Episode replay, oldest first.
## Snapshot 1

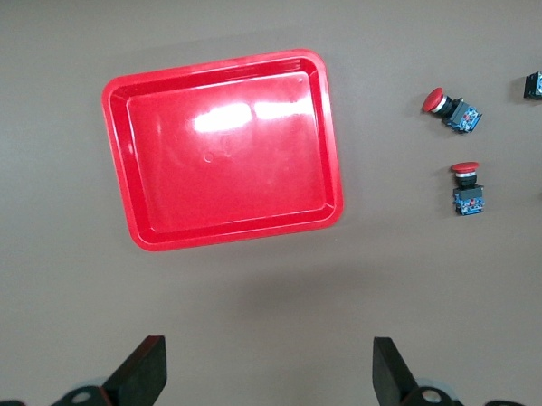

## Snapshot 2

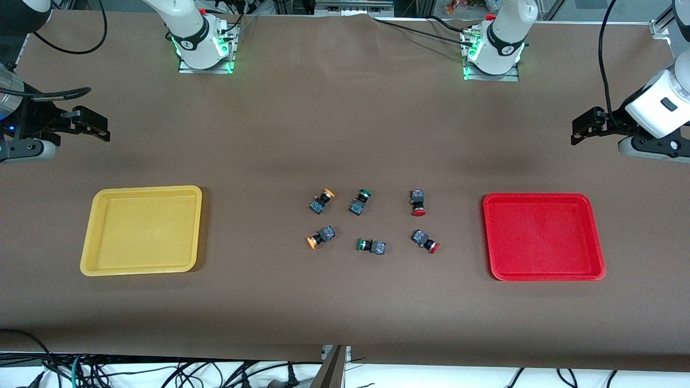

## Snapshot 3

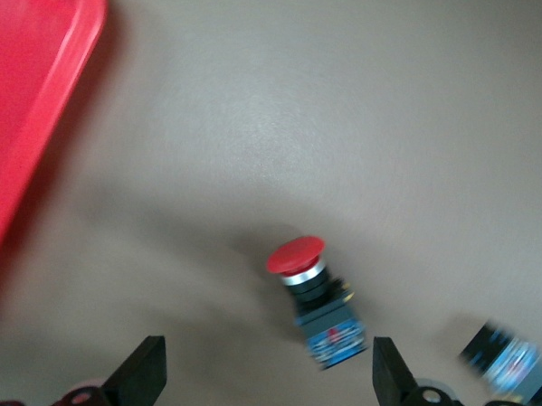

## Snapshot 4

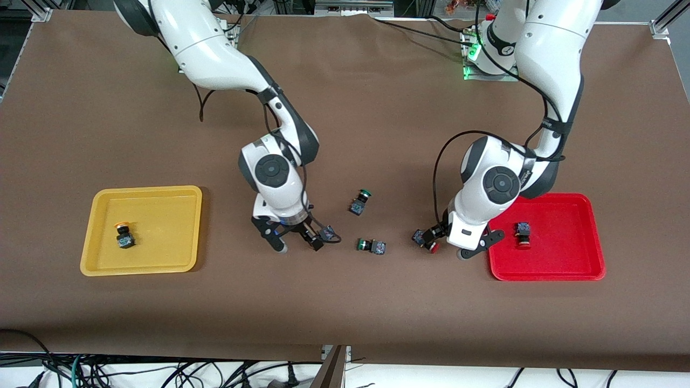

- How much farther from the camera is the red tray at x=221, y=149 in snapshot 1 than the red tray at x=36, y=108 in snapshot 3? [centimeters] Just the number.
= 35.8
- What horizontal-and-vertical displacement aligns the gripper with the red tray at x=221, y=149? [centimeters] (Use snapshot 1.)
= 10.1 to the left, 12.5 up
